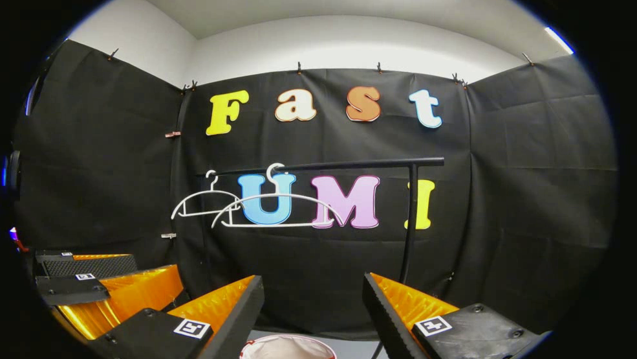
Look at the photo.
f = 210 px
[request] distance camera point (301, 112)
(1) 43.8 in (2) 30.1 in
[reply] 1
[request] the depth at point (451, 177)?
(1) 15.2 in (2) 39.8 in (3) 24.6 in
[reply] 2
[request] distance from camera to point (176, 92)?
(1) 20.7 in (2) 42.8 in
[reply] 2
